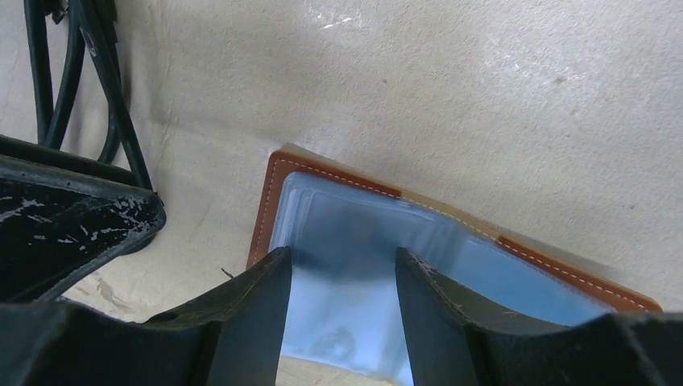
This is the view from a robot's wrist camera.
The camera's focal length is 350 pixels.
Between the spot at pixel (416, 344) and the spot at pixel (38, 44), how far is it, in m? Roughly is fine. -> 0.19 metres
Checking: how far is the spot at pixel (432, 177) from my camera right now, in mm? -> 143 millimetres
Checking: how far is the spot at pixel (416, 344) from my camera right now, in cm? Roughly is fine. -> 11 centimetres
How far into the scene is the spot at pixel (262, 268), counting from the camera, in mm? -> 112 millimetres
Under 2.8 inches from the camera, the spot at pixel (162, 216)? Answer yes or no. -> no
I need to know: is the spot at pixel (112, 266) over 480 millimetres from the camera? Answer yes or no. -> no
